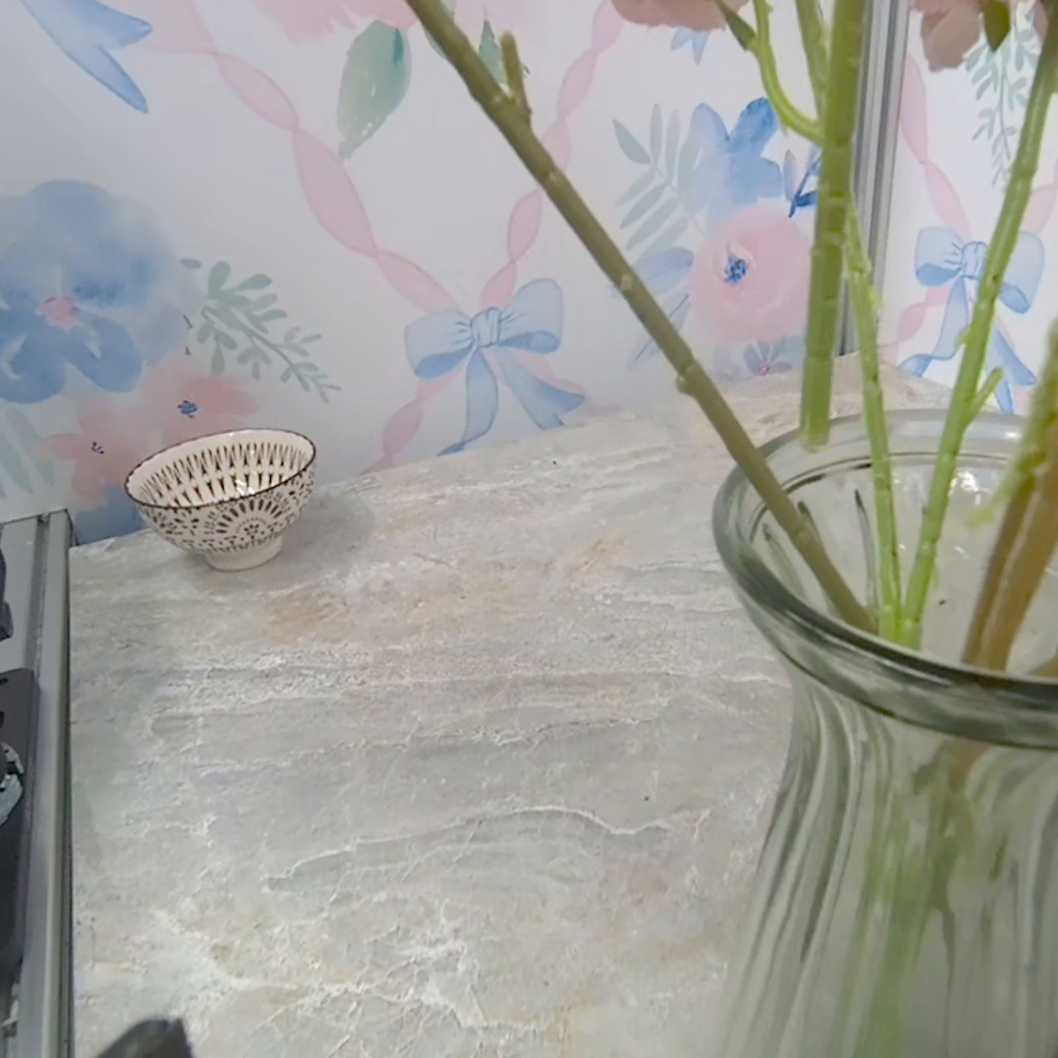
For the patterned bowl, the width is 11.7 cm.
From where the picture was taken, the patterned bowl is about 54.8 cm away.
